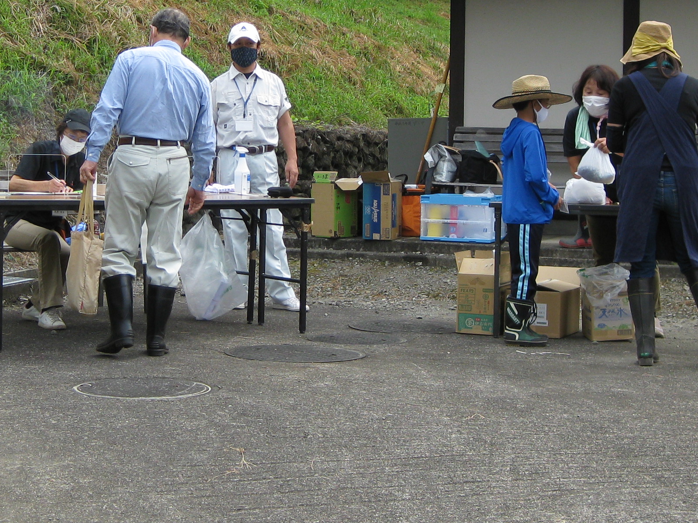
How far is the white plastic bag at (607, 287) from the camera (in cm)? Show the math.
Opposite edges: (578, 274), (629, 274)
Actual span ~ 31.3 cm
Span in the image = 629 - 578 = 51 px
Focal length ~ 1230 px
Distance from the camera = focal length * actual span / span in the image = 1230 * 31.3 / 51 = 754.9 cm
